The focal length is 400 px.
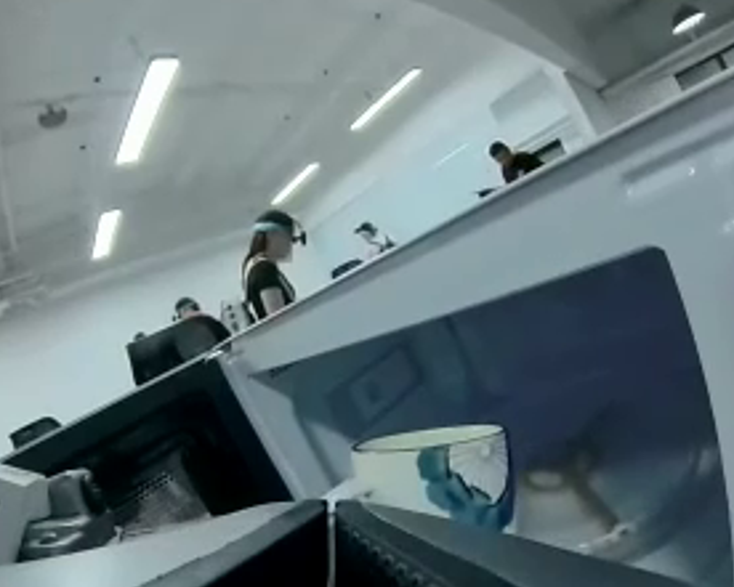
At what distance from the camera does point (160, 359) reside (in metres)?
1.110

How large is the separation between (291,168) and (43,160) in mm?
3150

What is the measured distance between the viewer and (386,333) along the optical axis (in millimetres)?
172

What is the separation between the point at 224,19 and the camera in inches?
113.11

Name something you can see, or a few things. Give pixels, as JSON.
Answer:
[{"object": "cup", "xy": [434, 474]}]

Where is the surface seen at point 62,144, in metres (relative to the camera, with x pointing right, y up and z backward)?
(-2.868, 1.435, -3.080)

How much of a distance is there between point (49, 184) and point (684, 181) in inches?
194.19

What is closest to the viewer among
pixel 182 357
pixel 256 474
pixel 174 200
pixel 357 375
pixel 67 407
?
pixel 256 474

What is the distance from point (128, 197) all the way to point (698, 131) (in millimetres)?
5588

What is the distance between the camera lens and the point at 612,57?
4603 mm

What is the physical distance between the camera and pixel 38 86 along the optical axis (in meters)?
2.345

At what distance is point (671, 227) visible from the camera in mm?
88

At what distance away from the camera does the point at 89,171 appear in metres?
3.684

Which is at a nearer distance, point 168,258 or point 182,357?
point 182,357

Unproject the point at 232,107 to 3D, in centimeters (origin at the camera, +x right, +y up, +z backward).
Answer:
(-145.8, 206.0, -403.1)

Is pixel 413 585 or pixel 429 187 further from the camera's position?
pixel 429 187

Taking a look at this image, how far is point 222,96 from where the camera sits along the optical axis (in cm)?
376.0

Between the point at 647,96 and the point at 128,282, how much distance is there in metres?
7.901
